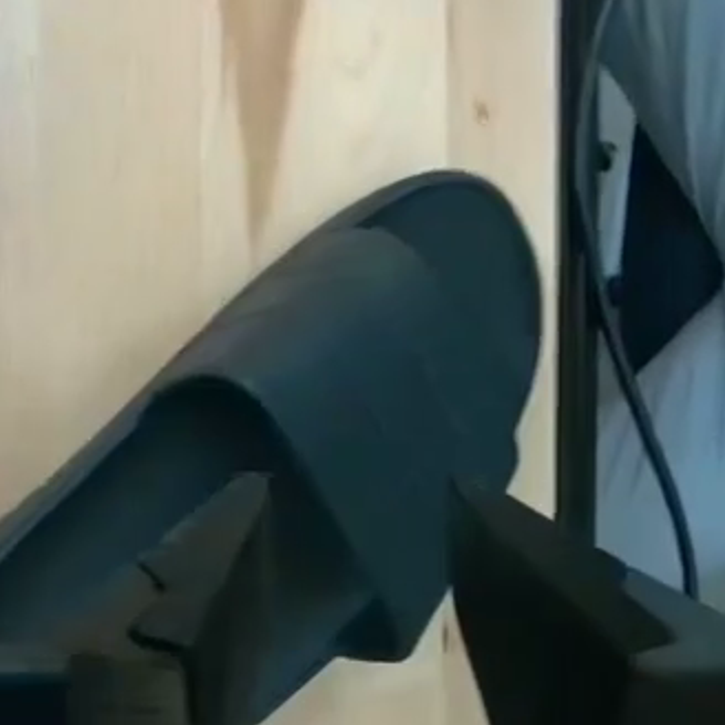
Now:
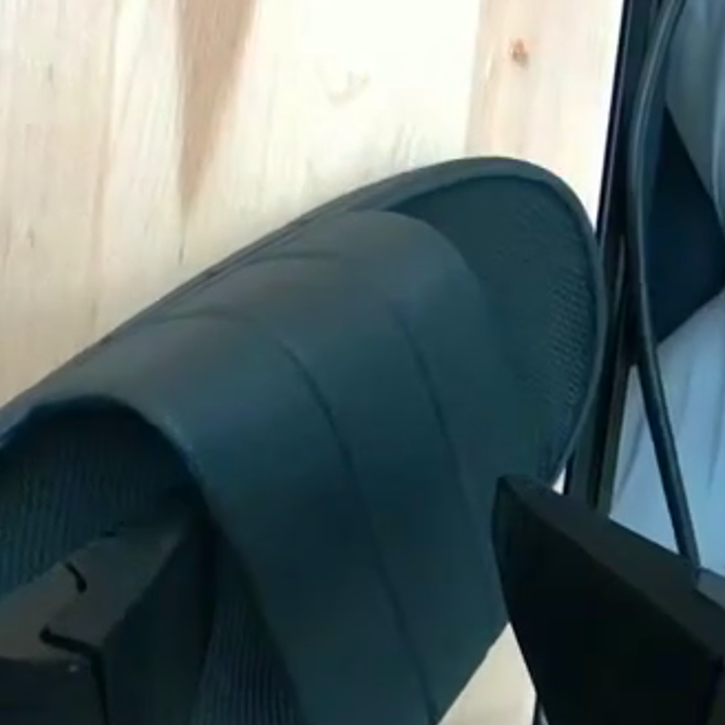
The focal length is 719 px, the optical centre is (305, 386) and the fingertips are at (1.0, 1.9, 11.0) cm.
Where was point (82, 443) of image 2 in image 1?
[199, 411]
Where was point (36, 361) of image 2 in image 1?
[163, 349]
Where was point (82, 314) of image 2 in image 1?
[191, 313]
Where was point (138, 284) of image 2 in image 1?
[224, 285]
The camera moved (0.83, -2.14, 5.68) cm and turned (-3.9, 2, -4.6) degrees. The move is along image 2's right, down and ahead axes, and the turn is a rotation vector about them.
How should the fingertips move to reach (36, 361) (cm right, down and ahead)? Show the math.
In image 1: (163, 349)
Lens distortion: small
Corrected for the turn = (163, 349) rotated by (3.9, -2, 4.6) degrees = (141, 287)
Shift in x = 141 − 36 = 105 px
Pixels from centre = 141 − 305 = -164 px
Depth = (focal length × move right − pixels from centre × move ahead) ÷ shift = (719 × 0.83 − (-164) × 5.68) ÷ 105 = (596.77 − (-931.52)) ÷ 105 = 1528.29 ÷ 105 = 14.6 cm
Right of the camera = (x − centre x) × depth ÷ focal length = (36 − 305) × 14.6 ÷ 719 = -5.5 cm
Down from the camera = (y − centre y) × depth ÷ focal length = (361 − 386) × 14.6 ÷ 719 = -0.5 cm
From the fingertips = (right, down, depth) − fingertips = (-5.5, -0.5, 14.6) − (1.0, 1.9, 11.0) = (-6.5, -2.4, 3.6) cm
Between the fingers? no
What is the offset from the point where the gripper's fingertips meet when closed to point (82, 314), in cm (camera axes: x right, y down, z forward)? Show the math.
In image 1: (191, 313)
Lens distortion: small
Corrected for the turn = (191, 313) rotated by (3.9, -2, 4.6) degrees = (172, 252)
Shift in x = 172 − 82 = 90 px
Pixels from centre = 172 − 305 = -133 px
Depth = (focal length × move right − pixels from centre × move ahead) ÷ shift = (719 × 0.83 − (-133) × 5.68) ÷ 90 = (596.77 − (-755.44)) ÷ 90 = 1352.21 ÷ 90 = 15.0 cm
Right of the camera = (x − centre x) × depth ÷ focal length = (82 − 305) × 15.0 ÷ 719 = -4.7 cm
Down from the camera = (y − centre y) × depth ÷ focal length = (314 − 386) × 15.0 ÷ 719 = -1.5 cm
From the fingertips = (right, down, depth) − fingertips = (-4.7, -1.5, 15.0) − (1.0, 1.9, 11.0) = (-5.7, -3.4, 4.0) cm
Between the fingers? no
